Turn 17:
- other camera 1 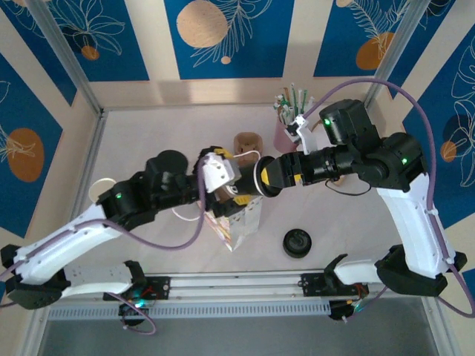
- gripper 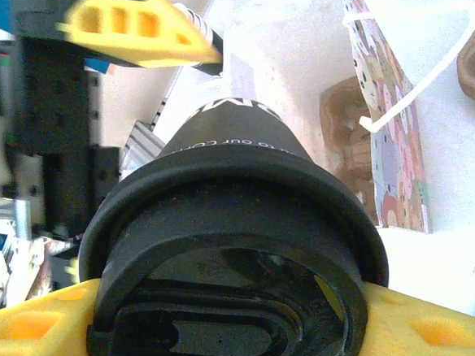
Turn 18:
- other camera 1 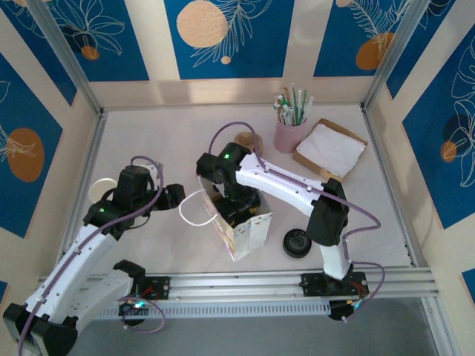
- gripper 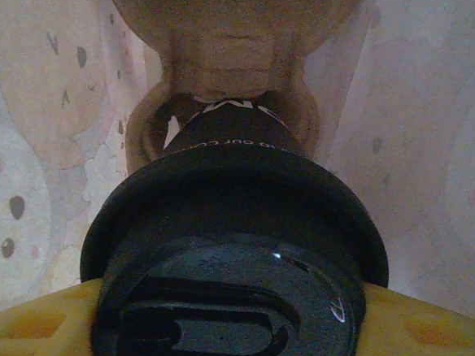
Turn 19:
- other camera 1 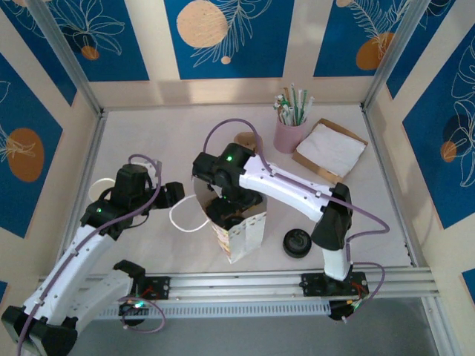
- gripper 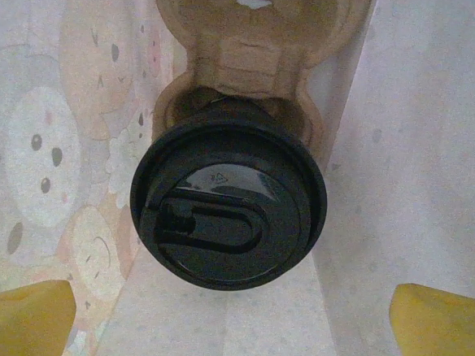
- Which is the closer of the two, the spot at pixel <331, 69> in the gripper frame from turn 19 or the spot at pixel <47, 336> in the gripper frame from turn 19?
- the spot at pixel <47, 336> in the gripper frame from turn 19
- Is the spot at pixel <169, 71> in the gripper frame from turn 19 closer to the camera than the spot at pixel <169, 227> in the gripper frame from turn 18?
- no
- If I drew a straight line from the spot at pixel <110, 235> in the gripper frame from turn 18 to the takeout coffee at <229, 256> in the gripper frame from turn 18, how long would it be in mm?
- 36 mm
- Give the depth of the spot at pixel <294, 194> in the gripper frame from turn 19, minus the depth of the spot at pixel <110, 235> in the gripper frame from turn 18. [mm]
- 54 mm
